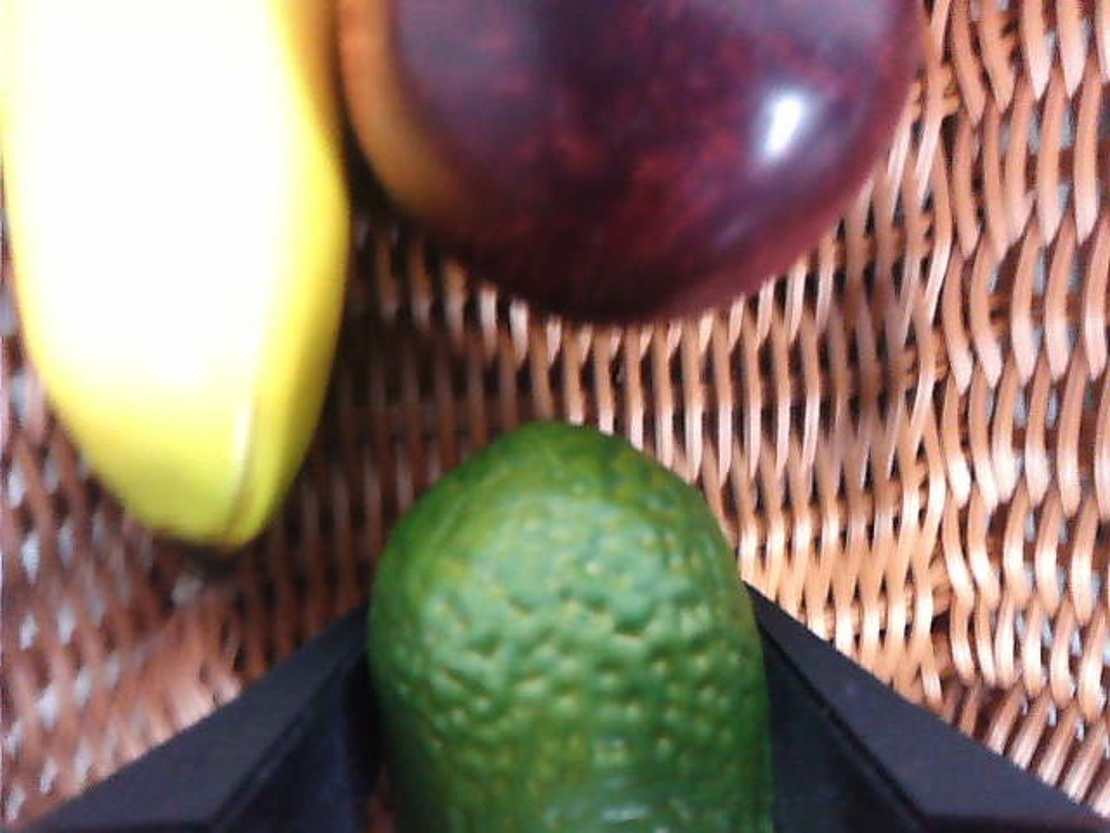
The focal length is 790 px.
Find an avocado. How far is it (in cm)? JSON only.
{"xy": [571, 644], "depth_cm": 8.2}
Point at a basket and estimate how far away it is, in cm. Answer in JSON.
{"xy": [902, 436], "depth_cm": 14.1}
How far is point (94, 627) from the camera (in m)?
0.126
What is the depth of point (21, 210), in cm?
9.1
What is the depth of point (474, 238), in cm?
9.0
